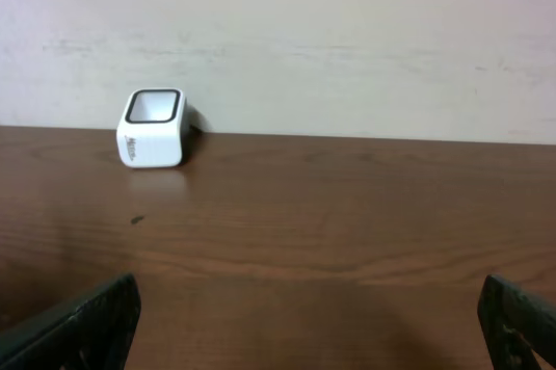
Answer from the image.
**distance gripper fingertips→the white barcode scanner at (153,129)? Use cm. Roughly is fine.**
Looks like 45 cm.

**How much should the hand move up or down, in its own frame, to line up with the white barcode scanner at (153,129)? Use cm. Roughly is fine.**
It's 6 cm down.

